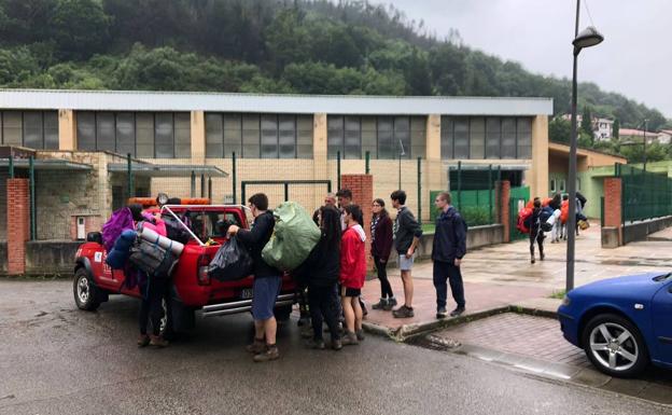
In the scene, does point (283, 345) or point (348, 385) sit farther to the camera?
point (283, 345)

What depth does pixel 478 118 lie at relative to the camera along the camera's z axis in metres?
41.1

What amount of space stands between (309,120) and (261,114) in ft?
11.5

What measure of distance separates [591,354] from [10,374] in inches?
233

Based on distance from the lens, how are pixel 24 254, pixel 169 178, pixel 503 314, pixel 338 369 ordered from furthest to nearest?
pixel 169 178, pixel 24 254, pixel 503 314, pixel 338 369

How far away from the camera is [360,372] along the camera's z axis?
18.6ft

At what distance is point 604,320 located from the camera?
18.0 ft

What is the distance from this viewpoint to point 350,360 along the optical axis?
6094 mm

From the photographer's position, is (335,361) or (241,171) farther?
(241,171)

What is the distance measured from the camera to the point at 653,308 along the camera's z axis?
16.7 ft

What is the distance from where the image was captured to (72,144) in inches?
1407

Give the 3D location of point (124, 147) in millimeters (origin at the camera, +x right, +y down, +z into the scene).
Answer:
(-14037, -4000, 36656)

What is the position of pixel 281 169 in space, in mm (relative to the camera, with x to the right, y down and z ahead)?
(-3730, -2585, 37906)

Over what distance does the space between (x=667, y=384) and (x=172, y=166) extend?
18.5m

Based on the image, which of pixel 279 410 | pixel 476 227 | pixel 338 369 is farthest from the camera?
pixel 476 227

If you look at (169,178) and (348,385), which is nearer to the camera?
(348,385)

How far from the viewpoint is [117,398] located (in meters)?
4.94

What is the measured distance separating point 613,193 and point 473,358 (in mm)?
12382

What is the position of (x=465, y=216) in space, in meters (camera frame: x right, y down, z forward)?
(4.37, 0.29, 18.59)

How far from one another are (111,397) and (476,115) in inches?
1534

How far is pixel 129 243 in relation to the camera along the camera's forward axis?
637 cm

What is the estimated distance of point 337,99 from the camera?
39.3m

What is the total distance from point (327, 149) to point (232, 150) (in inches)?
264
